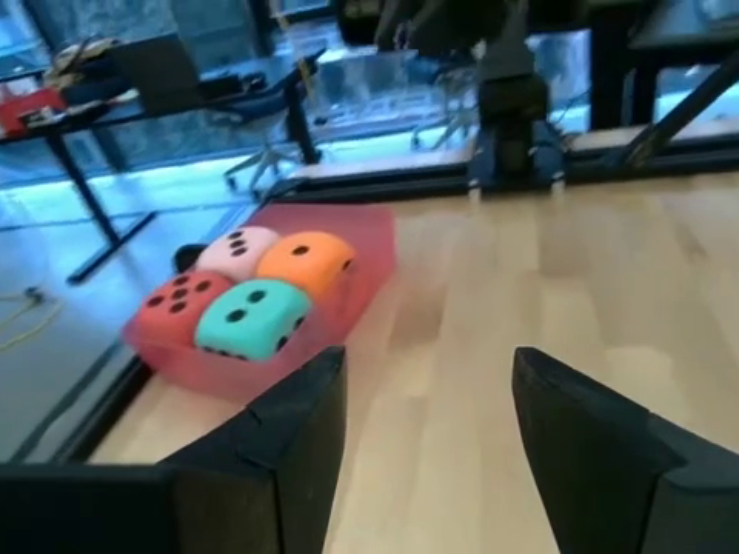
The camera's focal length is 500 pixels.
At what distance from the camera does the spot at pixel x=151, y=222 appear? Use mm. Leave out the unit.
2975
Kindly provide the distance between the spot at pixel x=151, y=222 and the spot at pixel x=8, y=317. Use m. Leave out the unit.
0.885
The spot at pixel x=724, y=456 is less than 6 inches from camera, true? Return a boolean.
true
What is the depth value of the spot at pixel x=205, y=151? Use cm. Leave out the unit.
343.7
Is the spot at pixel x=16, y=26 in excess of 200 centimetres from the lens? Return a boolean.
true
